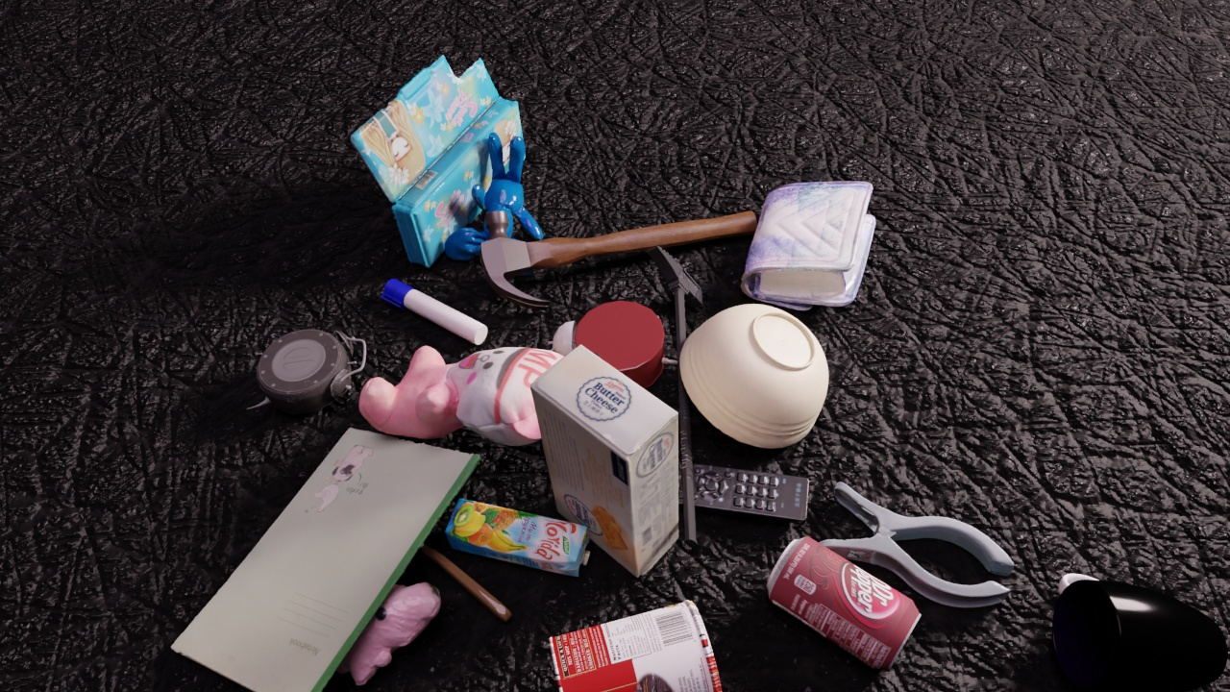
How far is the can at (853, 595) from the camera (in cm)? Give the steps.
Opposite edges: (777, 561), (905, 642)
Actual size across the line of sight ≈ 12.5 cm
Apparent size = √((905 − 777)² + (642 − 561)²) = 151 px
Focal length ≈ 880 px
Depth = focal length × actual size / apparent size = 880 × 12.5 / 151 = 72.8 cm
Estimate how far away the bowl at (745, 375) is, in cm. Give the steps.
Opposite edges: (681, 375), (829, 375)
Actual size across the line of sight ≈ 14.3 cm
Apparent size = 829 − 681 = 148 px
Depth = focal length × actual size / apparent size = 880 × 14.3 / 148 = 85.0 cm
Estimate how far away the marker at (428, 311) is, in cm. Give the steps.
Opposite edges: (383, 286), (486, 339)
Actual size across the line of sight ≈ 12.8 cm
Apparent size = √((486 − 383)² + (339 − 286)²) = 116 px
Depth = focal length × actual size / apparent size = 880 × 12.8 / 116 = 97.1 cm
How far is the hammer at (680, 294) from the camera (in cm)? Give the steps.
Opposite edges: (659, 246), (695, 543)
Actual size across the line of sight ≈ 29.1 cm
Apparent size = √((695 − 659)² + (543 − 246)²) = 299 px
Depth = focal length × actual size / apparent size = 880 × 29.1 / 299 = 85.6 cm
